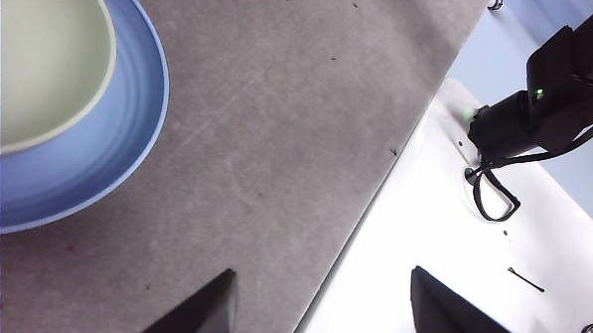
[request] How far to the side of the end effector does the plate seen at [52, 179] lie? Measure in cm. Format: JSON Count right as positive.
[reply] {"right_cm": -14.5}
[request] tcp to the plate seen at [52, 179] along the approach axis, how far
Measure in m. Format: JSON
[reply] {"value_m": 0.118}
